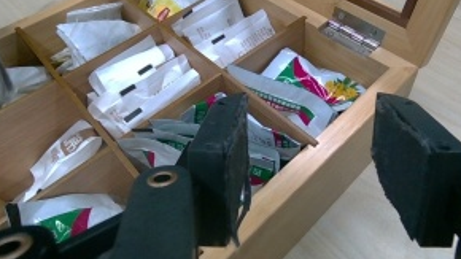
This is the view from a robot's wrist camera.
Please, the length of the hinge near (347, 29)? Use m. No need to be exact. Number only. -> 0.04
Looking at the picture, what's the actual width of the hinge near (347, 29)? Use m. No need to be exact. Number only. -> 0.02
